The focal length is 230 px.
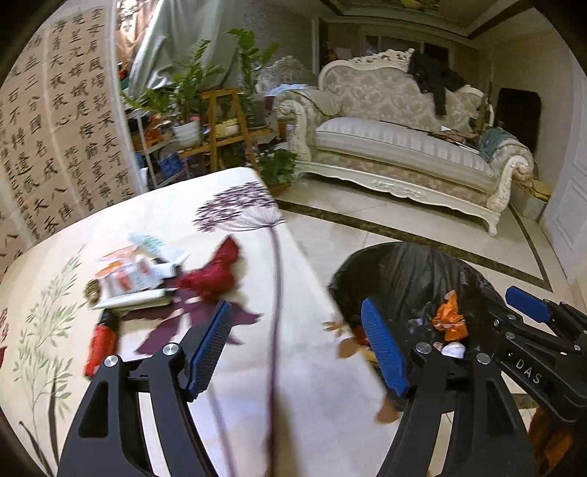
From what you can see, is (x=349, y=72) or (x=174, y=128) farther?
(x=349, y=72)

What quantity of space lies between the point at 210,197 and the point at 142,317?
0.204 metres

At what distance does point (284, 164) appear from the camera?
4.513 feet

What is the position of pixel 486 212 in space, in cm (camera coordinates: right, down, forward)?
(131.2, -23.4, 112.4)

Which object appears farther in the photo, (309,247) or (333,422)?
(309,247)

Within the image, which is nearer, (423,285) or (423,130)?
(423,285)

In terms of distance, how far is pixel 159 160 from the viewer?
1.125 meters

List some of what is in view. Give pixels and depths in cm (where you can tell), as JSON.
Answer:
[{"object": "cream sofa", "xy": [396, 139], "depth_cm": 118.2}, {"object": "small red tube", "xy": [101, 345]}, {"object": "flowered cloth", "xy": [312, 404], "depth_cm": 11.7}, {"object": "crumpled red wrapper", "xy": [217, 272], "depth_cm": 17.1}, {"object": "calligraphy screen", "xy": [62, 128]}, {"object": "wooden plant stand", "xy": [220, 128], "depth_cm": 102.3}]

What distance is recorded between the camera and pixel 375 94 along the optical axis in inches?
59.39

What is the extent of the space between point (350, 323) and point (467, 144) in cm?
151.6

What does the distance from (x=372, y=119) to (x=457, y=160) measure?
0.872 metres

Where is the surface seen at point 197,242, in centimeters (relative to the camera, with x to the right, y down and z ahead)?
(-11.2, -0.5, 23.7)

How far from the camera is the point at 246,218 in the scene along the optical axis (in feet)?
0.870

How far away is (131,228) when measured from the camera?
0.268 metres

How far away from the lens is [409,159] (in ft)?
3.884

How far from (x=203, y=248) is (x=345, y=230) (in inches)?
42.70

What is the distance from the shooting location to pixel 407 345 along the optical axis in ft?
0.244

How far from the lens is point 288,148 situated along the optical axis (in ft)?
5.139
